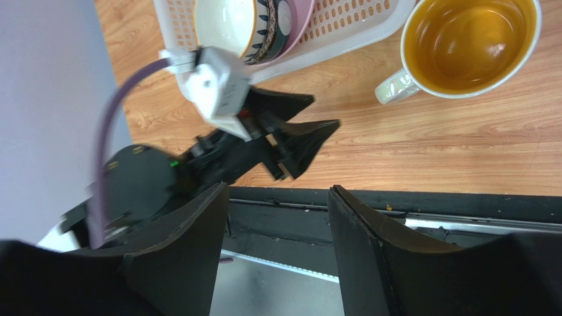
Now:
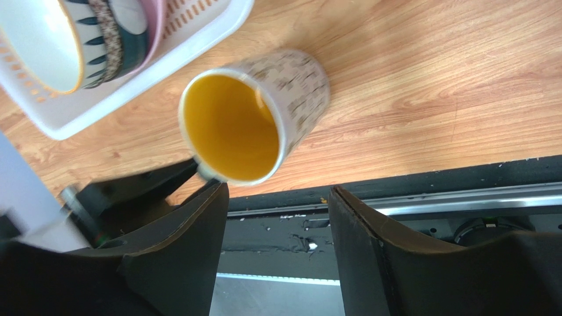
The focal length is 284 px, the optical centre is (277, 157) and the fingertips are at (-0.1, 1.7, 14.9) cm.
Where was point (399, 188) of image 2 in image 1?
[466, 208]
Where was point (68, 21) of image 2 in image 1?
[253, 14]
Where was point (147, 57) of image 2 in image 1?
[281, 54]
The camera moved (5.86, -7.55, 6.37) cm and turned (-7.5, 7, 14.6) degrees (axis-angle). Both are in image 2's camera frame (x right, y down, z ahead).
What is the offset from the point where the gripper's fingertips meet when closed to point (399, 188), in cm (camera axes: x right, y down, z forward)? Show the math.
In image 1: (466, 208)
Lens distortion: small
Corrected for the turn = (466, 208) rotated by (7.5, -7, -14.6) degrees = (421, 127)
Parallax in y = 127 - 188 = -61 px
Pixels from centre = 127 - 157 = -30 px
Depth = (focal length · move down - pixels from centre · move ahead) / parallax = (284 · (-7.55) - (-30) · 6.37) / (-61) = (-2144.2 - (-191.1)) / (-61) = -1953.1 / (-61) = 32.0 cm
Right of the camera = (x - centre x) · depth / focal length = (399 - 277) · 32.0 / 284 = 13.7 cm
Down from the camera = (y - centre y) · depth / focal length = (188 - 157) · 32.0 / 284 = 3.5 cm
From the fingertips = (right, down, depth) - fingertips = (13.7, 3.5, 32.0) - (-0.1, 1.7, 14.9) = (13.8, 1.8, 17.1) cm
Between the fingers? no
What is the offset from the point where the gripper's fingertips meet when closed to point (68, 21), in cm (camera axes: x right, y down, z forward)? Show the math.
In image 1: (253, 14)
Lens distortion: small
Corrected for the turn = (253, 14) rotated by (7.5, -7, -14.6) degrees = (170, -24)
Parallax in x = 170 - 68 = 102 px
Pixels from centre = 170 - 277 = -107 px
Depth = (focal length · move right - pixels from centre · move ahead) / parallax = (284 · 5.86 - (-107) · 6.37) / 102 = (1664.24 - (-681.59)) / 102 = 2345.83 / 102 = 23.0 cm
Right of the camera ≈ -17.2 cm
Down from the camera ≈ -11.1 cm
From the fingertips = (right, down, depth) - fingertips = (-17.2, -11.1, 23.0) - (-0.1, 1.7, 14.9) = (-17.1, -12.8, 8.1) cm
Between the fingers? no
